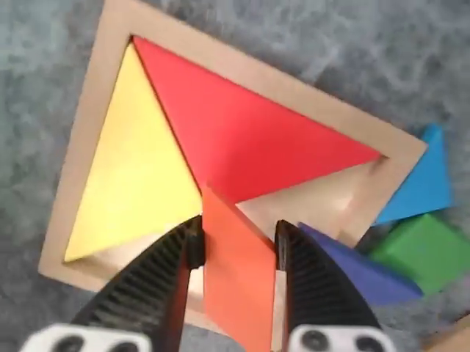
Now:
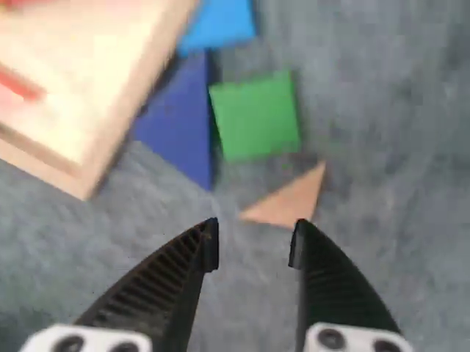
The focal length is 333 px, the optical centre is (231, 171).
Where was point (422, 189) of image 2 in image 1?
out of view
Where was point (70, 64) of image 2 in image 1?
hidden
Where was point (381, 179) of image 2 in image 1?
out of view
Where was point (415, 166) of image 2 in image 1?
out of view
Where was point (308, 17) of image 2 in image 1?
out of view
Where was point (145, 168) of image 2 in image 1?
hidden
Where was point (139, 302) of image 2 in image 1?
on the gripper
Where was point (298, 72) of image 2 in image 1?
out of view
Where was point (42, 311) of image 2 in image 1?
out of view
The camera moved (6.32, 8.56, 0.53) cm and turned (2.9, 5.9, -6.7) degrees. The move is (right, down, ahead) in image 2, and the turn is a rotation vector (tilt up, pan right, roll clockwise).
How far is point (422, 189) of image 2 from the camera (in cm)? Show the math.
Match in image 1: out of view, so can't triangulate
Estimated depth ≈ 16.8 cm
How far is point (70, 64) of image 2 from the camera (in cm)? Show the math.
Match in image 1: hidden, so can't triangulate
Estimated depth ≈ 14.4 cm
